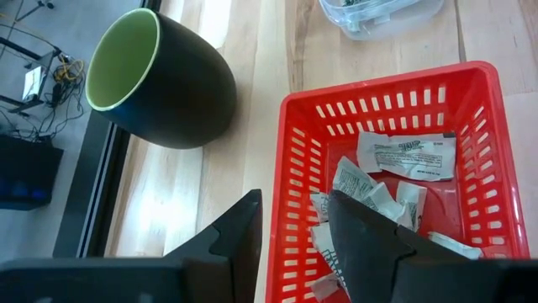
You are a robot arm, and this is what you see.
Turn this picture through a half turn: is the dark green cup near (161, 84) then on the right or left of it?
[A] right [B] left
[A] right

To decrease the gap between the dark green cup near (161, 84) and the stray packet near (417, 156) by moving only the dark green cup near (161, 84), do I sweep it left or right in the image?
[A] right [B] left
[A] right

